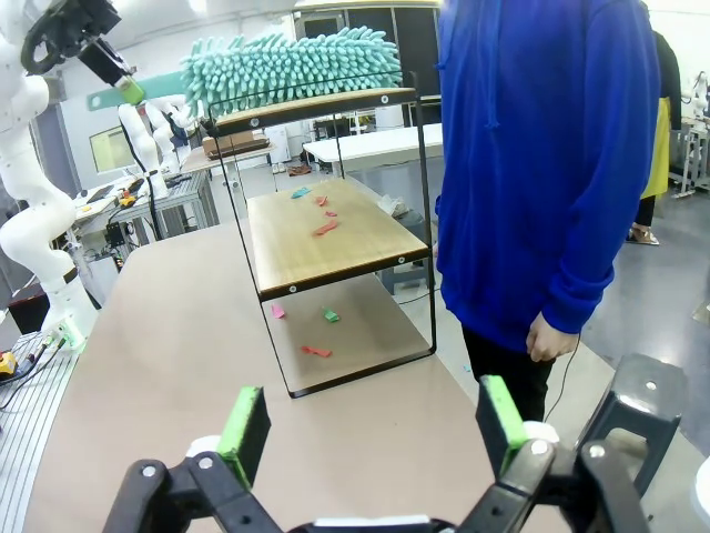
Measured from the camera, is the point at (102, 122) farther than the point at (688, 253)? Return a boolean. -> True
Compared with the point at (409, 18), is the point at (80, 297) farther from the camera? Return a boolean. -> False
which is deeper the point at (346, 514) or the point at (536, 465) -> point at (346, 514)
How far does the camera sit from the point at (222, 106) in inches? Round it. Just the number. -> 17
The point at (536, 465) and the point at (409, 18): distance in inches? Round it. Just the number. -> 349
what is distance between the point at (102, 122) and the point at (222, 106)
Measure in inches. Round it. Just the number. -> 215
